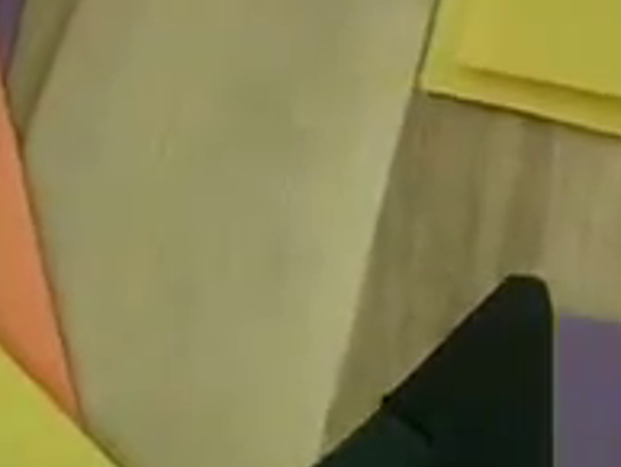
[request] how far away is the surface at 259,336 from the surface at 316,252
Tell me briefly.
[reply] The distance of the surface at 316,252 from the surface at 259,336 is about 18 millimeters.
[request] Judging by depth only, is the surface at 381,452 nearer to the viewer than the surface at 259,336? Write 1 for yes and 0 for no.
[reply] 1
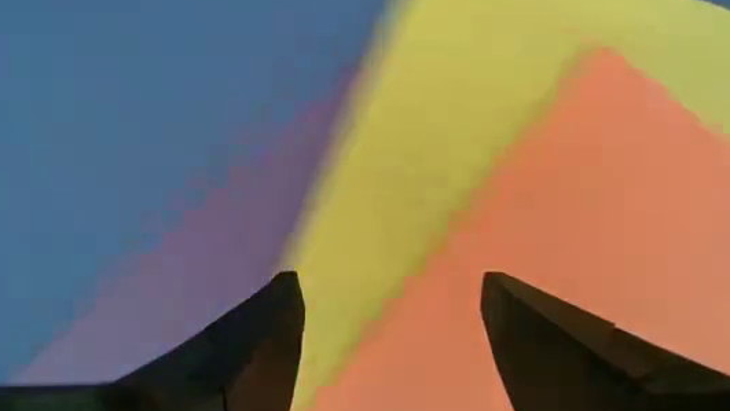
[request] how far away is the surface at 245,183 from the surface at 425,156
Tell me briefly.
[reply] The distance of the surface at 425,156 from the surface at 245,183 is about 56 millimeters.
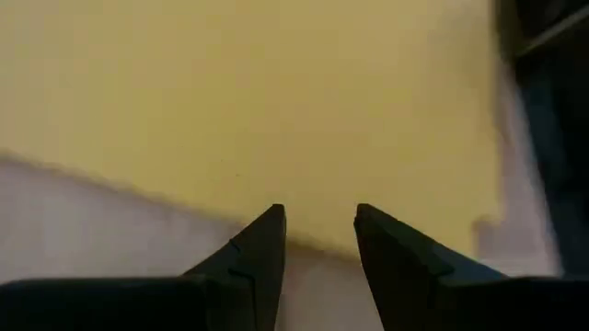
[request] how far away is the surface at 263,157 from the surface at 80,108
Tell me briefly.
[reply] The distance of the surface at 80,108 from the surface at 263,157 is about 83 millimeters.
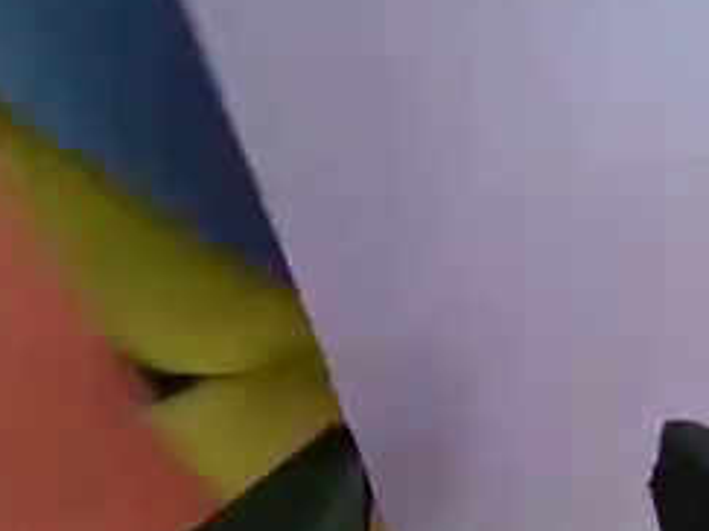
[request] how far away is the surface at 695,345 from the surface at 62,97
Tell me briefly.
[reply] The distance of the surface at 62,97 from the surface at 695,345 is about 123 millimeters.
